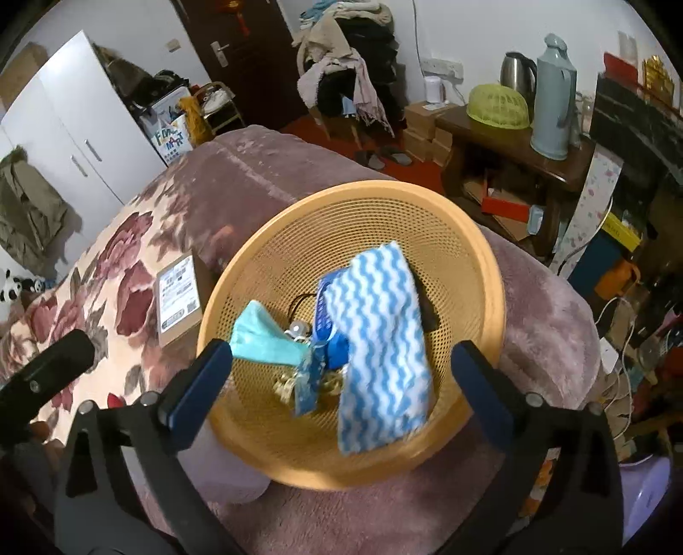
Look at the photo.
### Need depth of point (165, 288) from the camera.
35.0 cm

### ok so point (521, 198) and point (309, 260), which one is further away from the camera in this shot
point (521, 198)

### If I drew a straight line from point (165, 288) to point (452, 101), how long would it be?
150.0 cm

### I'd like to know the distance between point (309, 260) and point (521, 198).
89.8 cm

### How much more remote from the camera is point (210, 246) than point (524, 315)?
24.1 cm

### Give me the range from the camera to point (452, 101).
109.7 cm

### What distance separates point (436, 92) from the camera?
107.0 cm

